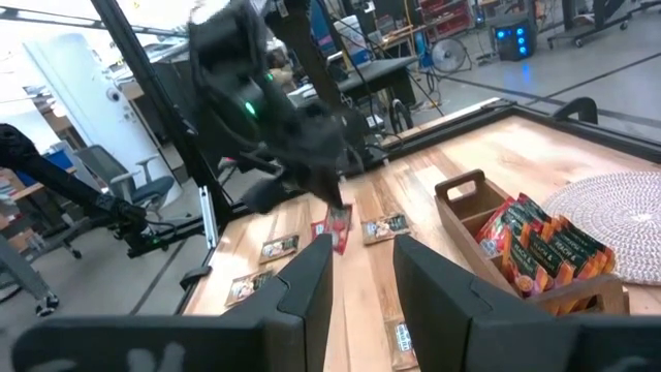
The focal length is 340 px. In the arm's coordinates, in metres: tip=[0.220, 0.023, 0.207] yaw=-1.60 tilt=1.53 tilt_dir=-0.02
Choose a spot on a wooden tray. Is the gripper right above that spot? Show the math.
Wooden tray: pixel (465, 226)
Spot straight below the gripper: below the picture
Error right in the picture ≈ 0.098 m
Error up in the picture ≈ 0.262 m
Picture right, in the arm's axes = (cos(yaw), sin(yaw)) = (cos(-1.60), sin(-1.60)) = (-0.029, -1.000)
Picture up, in the arm's axes = (-sin(yaw), cos(yaw)) = (1.000, -0.029)
Move = error right × picture right + error up × picture up = 0.098 × (-0.029, -1.000) + 0.262 × (1.000, -0.029) = (0.259, -0.106) m
Goal = tip + move = (0.220, 0.023) + (0.259, -0.106) = (0.479, -0.083) m
Distance to move = √(0.259² + (-0.106)²) = 0.280 m
Lined up (within 0.02 m)? 0.280 ≥ 0.02, so no
